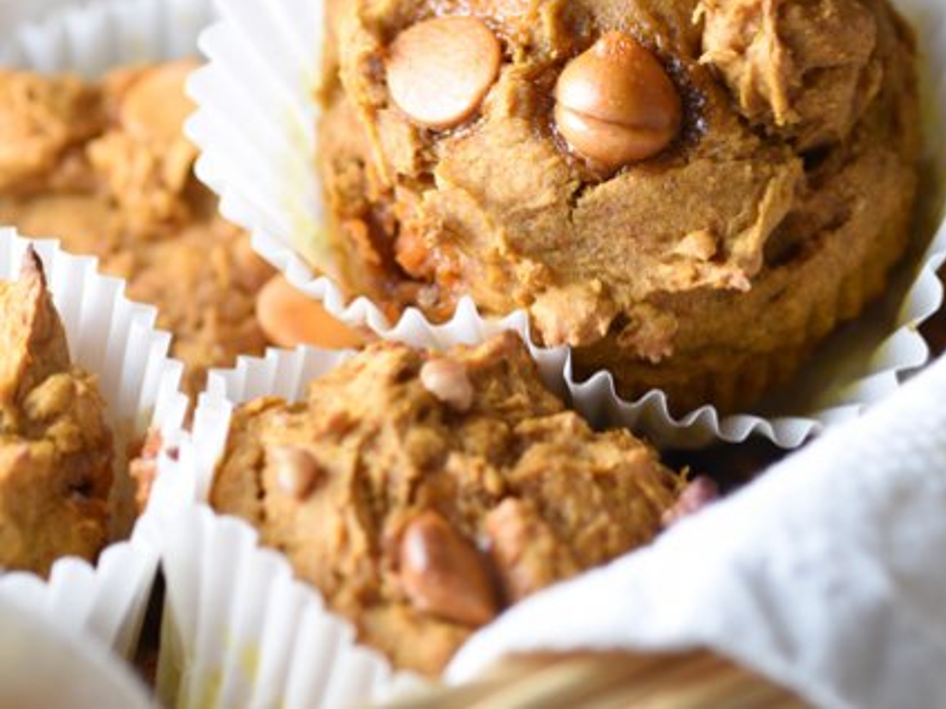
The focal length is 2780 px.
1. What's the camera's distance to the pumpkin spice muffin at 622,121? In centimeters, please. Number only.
25.4
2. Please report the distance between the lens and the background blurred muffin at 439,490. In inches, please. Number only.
9.4
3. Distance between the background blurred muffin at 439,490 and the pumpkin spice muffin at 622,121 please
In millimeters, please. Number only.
38
